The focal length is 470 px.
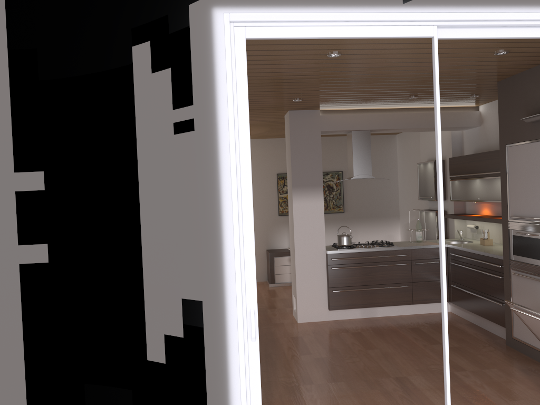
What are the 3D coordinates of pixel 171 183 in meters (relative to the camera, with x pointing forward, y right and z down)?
(2.38, -0.50, -0.10)

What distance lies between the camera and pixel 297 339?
5.28 m

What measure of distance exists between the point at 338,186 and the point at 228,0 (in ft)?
22.3

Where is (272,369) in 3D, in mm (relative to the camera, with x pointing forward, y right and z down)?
(4416, 27, 1581)

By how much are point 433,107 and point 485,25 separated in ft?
12.1

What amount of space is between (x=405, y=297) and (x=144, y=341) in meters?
4.40

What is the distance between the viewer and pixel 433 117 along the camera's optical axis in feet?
20.0

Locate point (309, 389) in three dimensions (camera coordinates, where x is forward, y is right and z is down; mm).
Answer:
(3946, 331, 1577)

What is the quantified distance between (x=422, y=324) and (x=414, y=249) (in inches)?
37.1

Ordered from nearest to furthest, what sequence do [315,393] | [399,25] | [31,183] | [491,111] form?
[31,183] < [399,25] < [315,393] < [491,111]

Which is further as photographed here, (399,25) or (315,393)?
(315,393)

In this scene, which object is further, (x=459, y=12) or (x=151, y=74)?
(x=459, y=12)

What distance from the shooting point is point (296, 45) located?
10.8 feet

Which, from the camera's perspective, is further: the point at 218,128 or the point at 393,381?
the point at 393,381

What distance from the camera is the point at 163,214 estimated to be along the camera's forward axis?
2375 millimetres

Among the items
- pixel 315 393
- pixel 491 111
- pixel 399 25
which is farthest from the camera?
pixel 491 111

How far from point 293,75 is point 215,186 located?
2080 millimetres

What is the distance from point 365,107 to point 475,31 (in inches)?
131

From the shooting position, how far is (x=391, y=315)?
6.09 meters

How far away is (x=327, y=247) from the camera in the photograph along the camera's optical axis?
247 inches

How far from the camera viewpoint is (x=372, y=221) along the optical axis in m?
9.07

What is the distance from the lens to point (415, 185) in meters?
8.31

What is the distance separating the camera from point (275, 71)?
398cm
